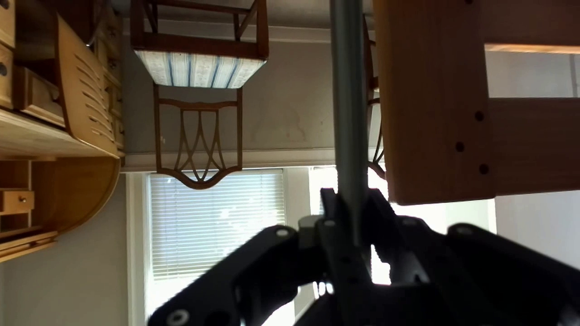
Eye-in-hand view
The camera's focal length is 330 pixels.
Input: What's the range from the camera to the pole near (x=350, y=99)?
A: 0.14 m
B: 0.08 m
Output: A
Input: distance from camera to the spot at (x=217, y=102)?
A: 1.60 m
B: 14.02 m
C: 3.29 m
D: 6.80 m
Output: A
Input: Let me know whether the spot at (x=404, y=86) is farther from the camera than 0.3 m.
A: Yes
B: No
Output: A
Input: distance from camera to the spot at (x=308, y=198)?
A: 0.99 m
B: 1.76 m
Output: B
